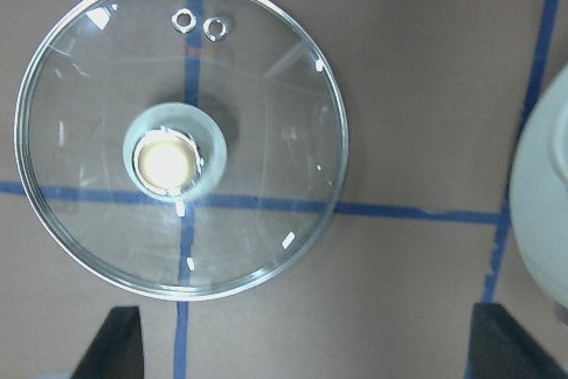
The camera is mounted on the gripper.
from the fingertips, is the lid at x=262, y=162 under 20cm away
no
